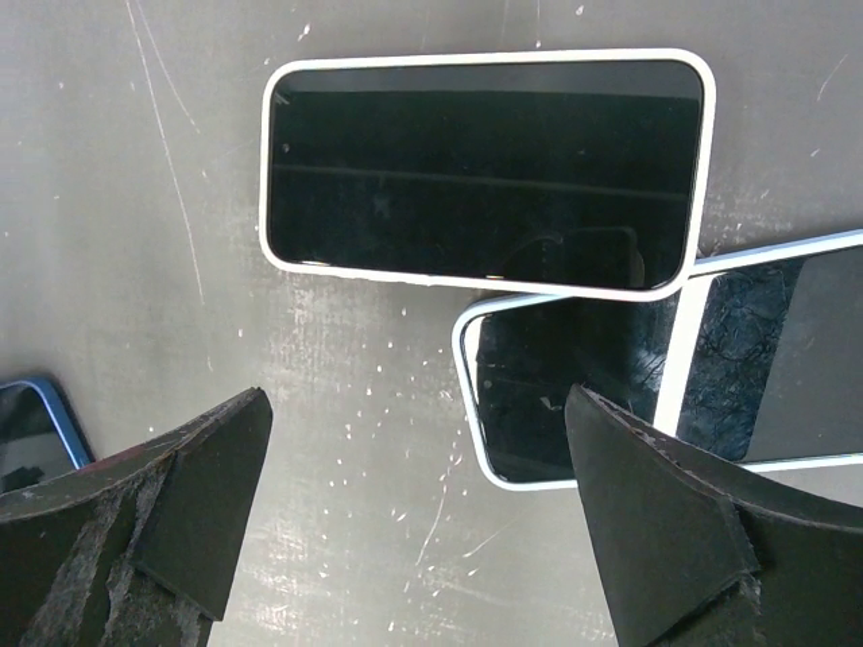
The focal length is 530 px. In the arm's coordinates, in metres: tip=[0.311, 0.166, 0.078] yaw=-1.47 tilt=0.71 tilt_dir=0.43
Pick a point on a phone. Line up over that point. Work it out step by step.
Phone: at (534, 171)
Where the gripper would land: (456, 355)
Gap right in the picture ~ 0.027 m
Gap up in the picture ~ 0.066 m
Picture right, in the arm's axes = (cos(yaw), sin(yaw)) = (cos(-1.47), sin(-1.47)) = (0.101, -0.995)
Picture up, in the arm's axes = (-sin(yaw), cos(yaw)) = (0.995, 0.101)
Move = gap right * picture right + gap up * picture up = 0.027 * (0.101, -0.995) + 0.066 * (0.995, 0.101) = (0.068, -0.020) m
Goal = tip + move = (0.311, 0.166) + (0.068, -0.020) = (0.379, 0.146) m
Distance to move = sqrt(0.068**2 + (-0.020)**2) = 0.071 m
Already lined up (within 0.02 m)? 0.071 >= 0.02, so no
